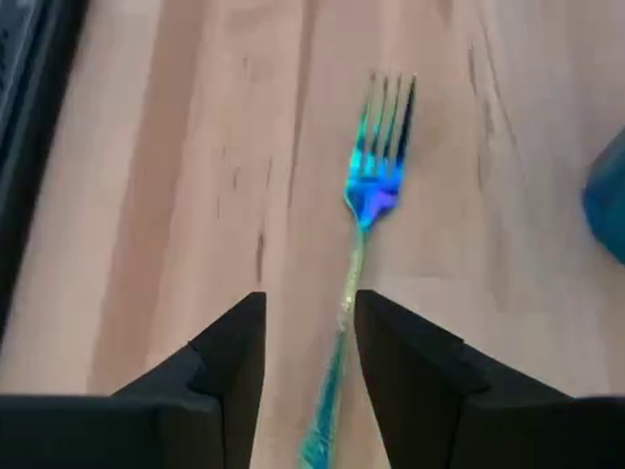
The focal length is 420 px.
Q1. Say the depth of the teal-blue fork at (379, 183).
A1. 18.9 cm

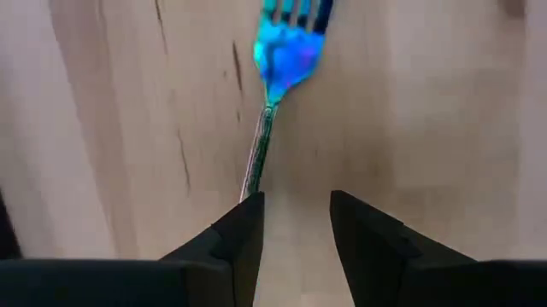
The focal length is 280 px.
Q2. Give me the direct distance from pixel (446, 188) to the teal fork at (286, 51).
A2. 7.8 cm

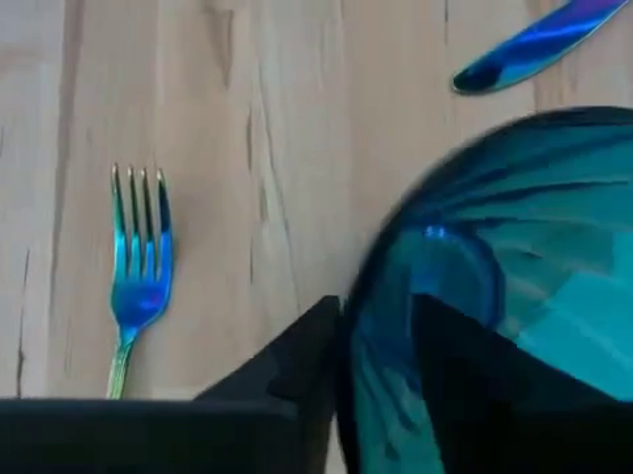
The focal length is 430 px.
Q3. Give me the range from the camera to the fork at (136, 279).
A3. 18.2 cm

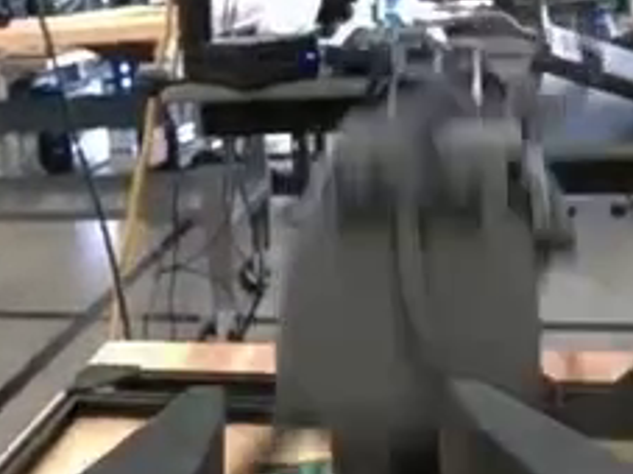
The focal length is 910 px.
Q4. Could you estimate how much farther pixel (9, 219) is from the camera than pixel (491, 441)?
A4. 311.0 cm

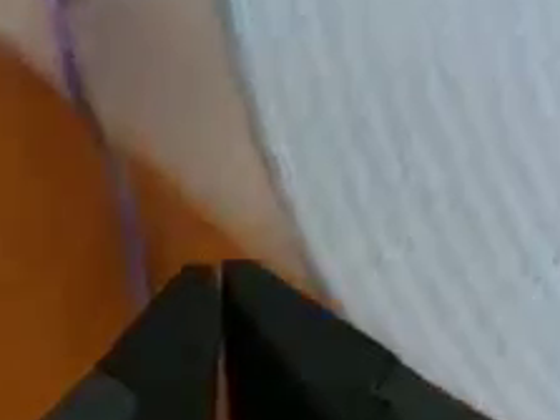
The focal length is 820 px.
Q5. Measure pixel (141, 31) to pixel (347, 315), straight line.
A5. 5.9 cm

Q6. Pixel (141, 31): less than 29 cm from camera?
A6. Yes

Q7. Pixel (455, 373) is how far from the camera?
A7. 14.8 cm

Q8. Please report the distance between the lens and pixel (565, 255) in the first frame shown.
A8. 17.9 cm

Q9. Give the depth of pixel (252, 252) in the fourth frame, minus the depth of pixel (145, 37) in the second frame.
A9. 304.5 cm

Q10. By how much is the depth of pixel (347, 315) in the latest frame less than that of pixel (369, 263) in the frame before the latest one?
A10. 6.3 cm

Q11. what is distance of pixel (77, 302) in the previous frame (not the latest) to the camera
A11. 330.6 cm

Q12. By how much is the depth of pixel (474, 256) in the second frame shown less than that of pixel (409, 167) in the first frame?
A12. 8.9 cm

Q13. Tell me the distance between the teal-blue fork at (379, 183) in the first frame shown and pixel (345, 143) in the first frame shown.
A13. 2.8 cm

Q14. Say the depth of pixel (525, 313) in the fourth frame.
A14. 19.8 cm

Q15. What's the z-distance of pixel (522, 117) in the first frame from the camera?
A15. 19.8 cm

